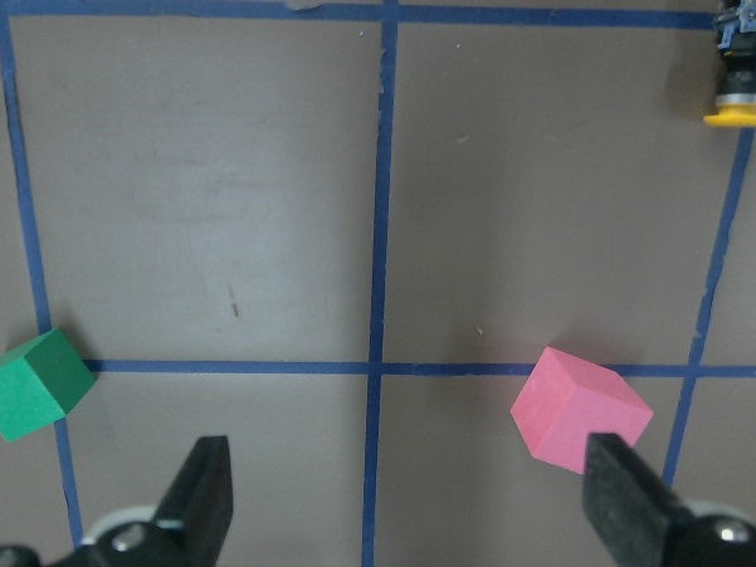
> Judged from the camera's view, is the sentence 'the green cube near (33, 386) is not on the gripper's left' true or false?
false
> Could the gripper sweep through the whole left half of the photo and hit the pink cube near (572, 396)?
no
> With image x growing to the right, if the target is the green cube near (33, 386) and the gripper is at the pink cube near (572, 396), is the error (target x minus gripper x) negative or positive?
negative
